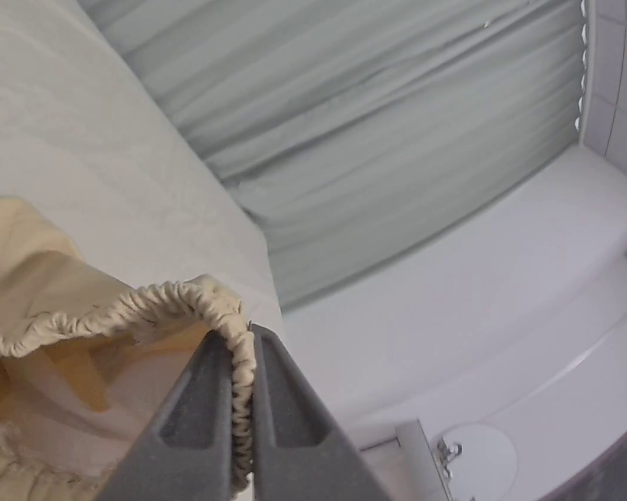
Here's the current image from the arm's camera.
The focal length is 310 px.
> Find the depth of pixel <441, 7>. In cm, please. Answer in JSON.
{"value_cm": 110.6}
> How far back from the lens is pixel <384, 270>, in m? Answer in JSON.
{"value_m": 2.296}
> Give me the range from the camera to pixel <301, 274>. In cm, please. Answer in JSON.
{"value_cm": 211.3}
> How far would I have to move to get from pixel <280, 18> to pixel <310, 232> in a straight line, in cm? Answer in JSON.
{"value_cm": 121.2}
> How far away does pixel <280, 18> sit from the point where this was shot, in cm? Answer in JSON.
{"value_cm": 95.7}
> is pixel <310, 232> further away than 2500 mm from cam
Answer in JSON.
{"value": false}
